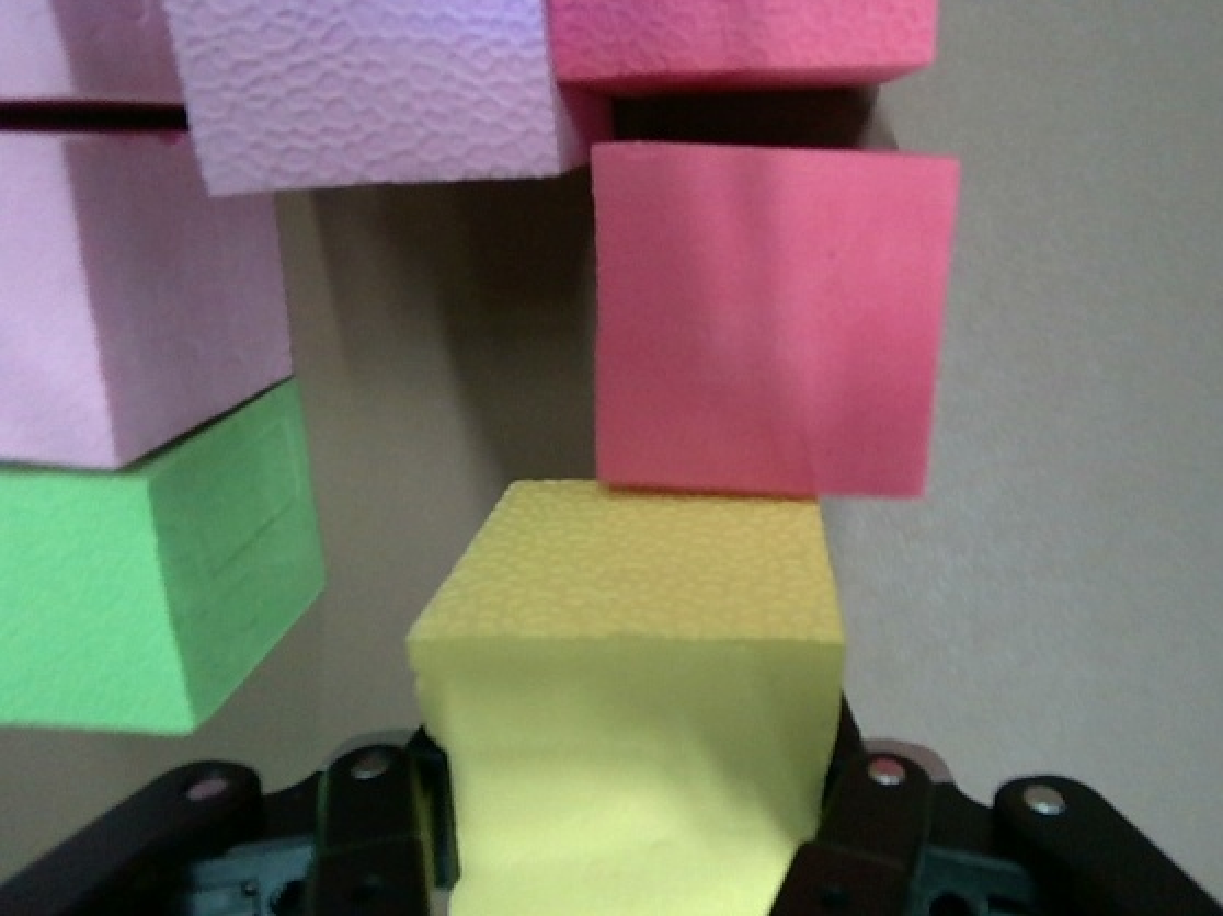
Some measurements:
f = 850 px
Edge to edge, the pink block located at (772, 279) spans 5.6 centimeters.
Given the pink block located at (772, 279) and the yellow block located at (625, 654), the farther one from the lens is the pink block.
